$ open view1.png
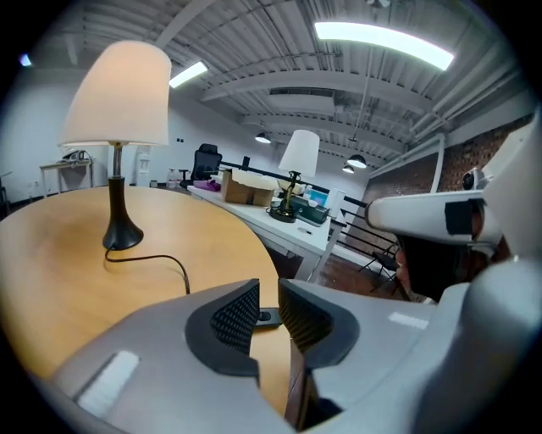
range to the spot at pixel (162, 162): 2.68 m.
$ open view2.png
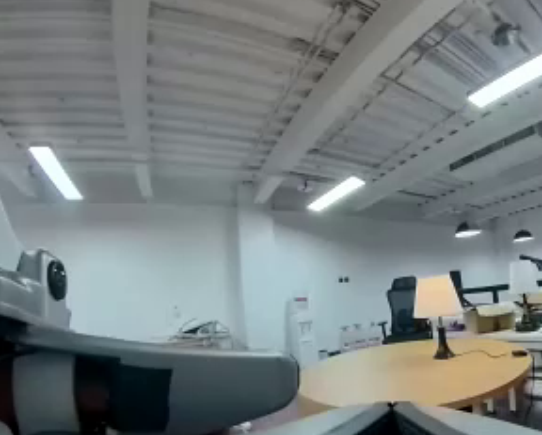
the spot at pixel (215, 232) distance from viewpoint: 4.61 m.
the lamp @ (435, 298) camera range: 0.94 m.
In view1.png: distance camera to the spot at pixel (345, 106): 1.88 m.
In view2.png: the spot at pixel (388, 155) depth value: 3.82 m.
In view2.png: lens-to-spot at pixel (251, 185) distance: 4.80 m.
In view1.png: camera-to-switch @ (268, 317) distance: 0.14 m.
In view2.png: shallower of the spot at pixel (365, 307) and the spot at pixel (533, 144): The spot at pixel (533, 144).
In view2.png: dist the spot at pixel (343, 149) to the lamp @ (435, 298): 3.09 m.
